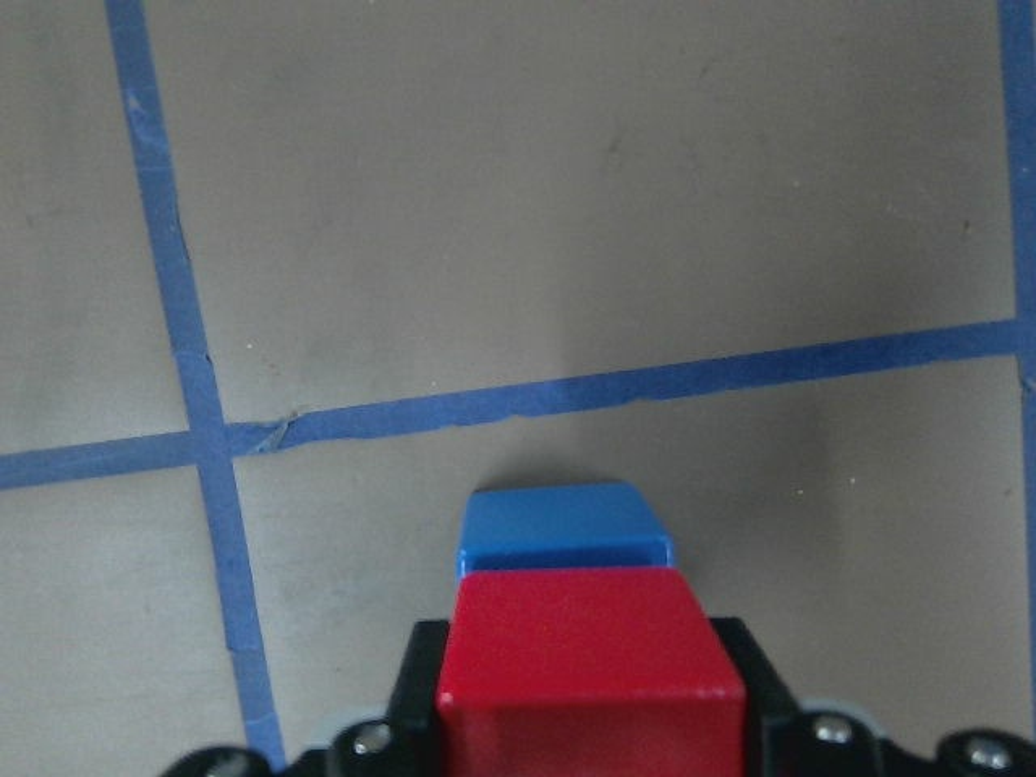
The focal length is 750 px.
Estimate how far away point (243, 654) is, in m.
0.223
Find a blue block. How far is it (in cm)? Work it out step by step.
Pixel: (564, 526)
Opposite edges: (460, 537), (658, 521)
Size in the image = sqrt((658 - 460)^2 + (537 - 521)^2) = 199 px
Physical size ≈ 4.8 cm
Distance = focal length * physical size / size in the image = 750 * 4.8 / 199 = 18.1 cm
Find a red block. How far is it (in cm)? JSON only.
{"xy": [583, 664], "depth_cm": 12.3}
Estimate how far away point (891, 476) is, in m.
0.219
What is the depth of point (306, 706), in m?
0.225
